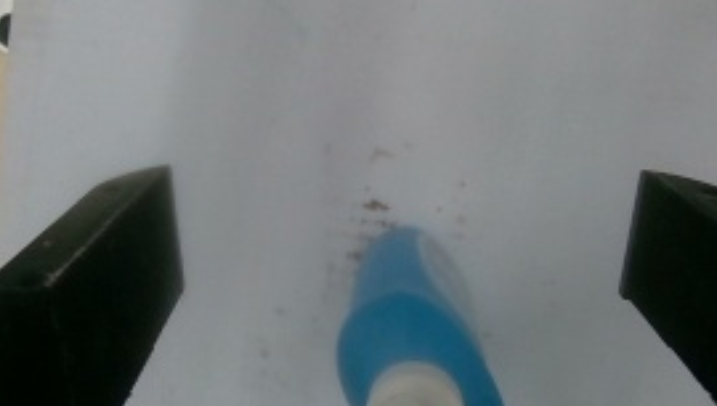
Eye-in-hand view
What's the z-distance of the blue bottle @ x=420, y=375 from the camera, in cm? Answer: 18.9 centimetres.
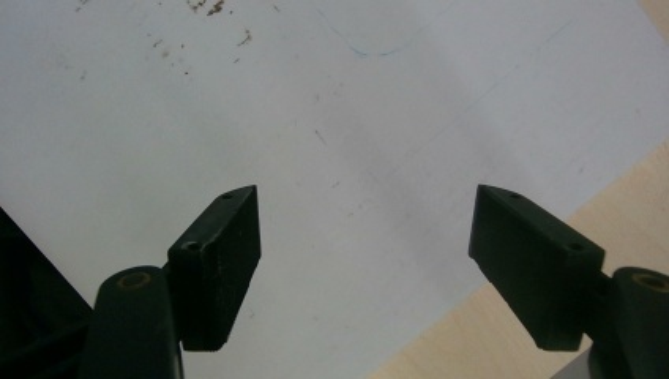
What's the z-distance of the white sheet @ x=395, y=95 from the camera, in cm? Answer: 27.3 centimetres.
